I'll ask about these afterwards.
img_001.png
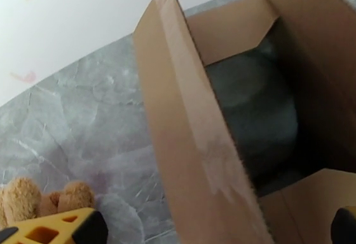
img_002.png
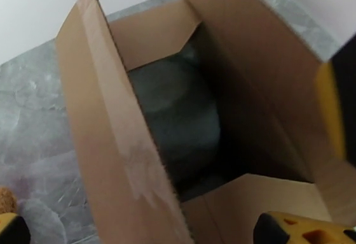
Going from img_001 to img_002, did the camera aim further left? no
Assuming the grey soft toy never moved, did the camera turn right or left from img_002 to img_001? left
